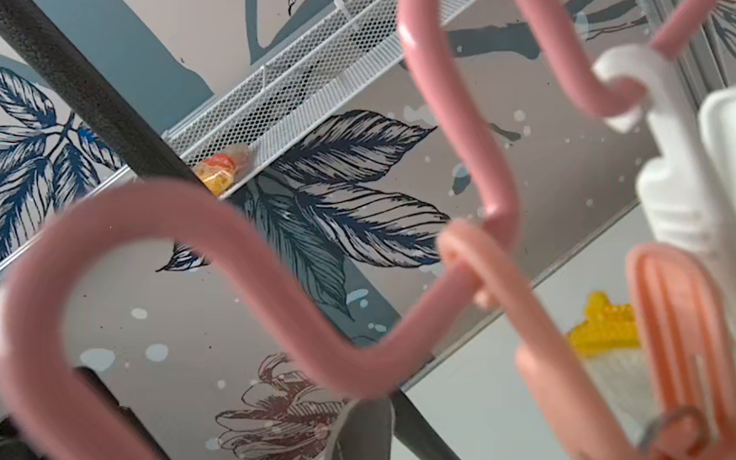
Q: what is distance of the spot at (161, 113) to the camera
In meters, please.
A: 0.588
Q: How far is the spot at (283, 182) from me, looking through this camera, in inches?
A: 25.0
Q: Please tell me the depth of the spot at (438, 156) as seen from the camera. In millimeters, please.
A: 652
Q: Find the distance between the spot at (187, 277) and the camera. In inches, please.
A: 26.1
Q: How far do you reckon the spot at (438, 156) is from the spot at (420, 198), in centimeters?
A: 5.1
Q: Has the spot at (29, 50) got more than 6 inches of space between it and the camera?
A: Yes
